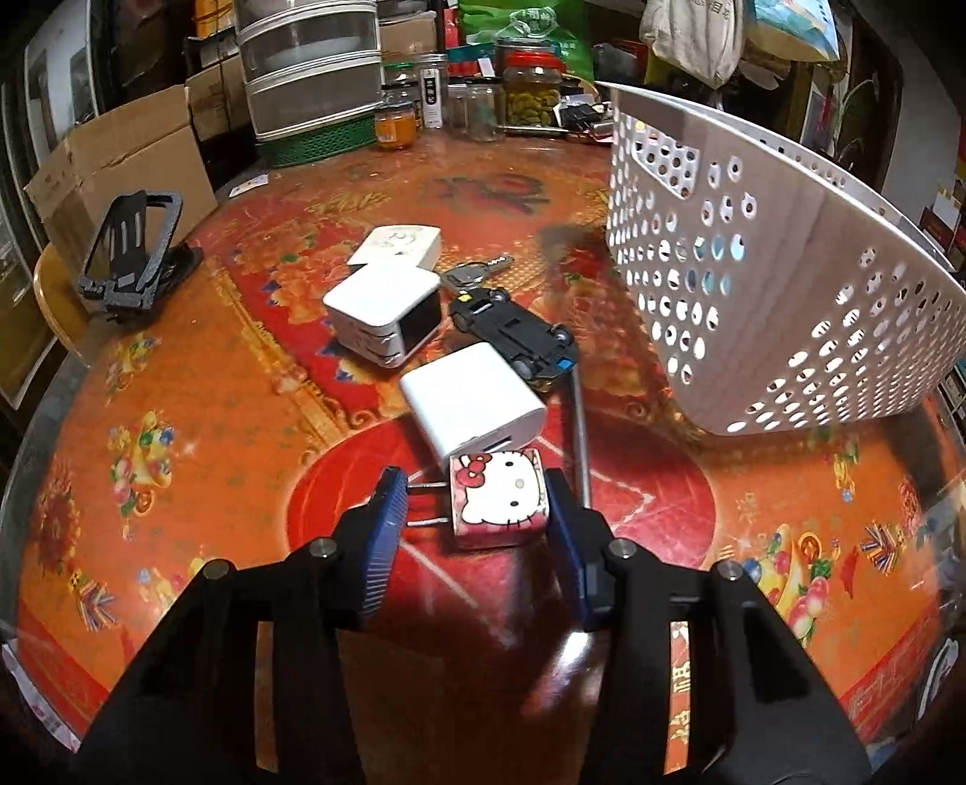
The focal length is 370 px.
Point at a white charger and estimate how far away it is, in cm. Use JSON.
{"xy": [471, 404], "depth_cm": 13.6}
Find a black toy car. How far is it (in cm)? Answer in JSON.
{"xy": [541, 352], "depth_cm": 15.9}
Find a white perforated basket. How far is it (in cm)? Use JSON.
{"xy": [776, 342], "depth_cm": 9.0}
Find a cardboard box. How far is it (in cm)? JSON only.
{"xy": [223, 113], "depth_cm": 68.2}
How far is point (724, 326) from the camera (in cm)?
10.9
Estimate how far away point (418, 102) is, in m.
0.486
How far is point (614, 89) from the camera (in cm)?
14.1
